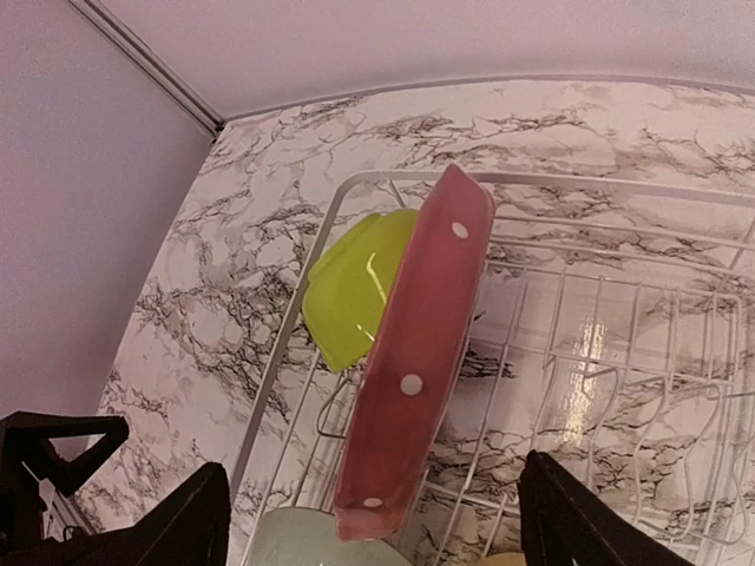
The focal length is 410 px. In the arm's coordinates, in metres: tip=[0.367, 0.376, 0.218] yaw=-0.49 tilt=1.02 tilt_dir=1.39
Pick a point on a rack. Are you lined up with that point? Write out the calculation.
Rack: at (606, 362)
Spot straight below the gripper: (418, 483)
Gap right in the image ≈ 0.089 m
Gap up in the image ≈ 0.068 m
Image right, in the arm's axes = (cos(yaw), sin(yaw)) = (cos(-0.49), sin(-0.49)) = (0.882, -0.471)
Image up, in the arm's axes = (-sin(yaw), cos(yaw)) = (0.471, 0.882)
Move = gap right × image right + gap up × image up = 0.089 × (0.882, -0.471) + 0.068 × (0.471, 0.882) = (0.111, 0.018) m
New position = tip + move = (0.367, 0.376) + (0.111, 0.018) = (0.478, 0.394) m
Distance to move = √(0.111² + 0.018²) = 0.112 m
Lined up (within 0.02 m)? 0.112 ≥ 0.02, so no
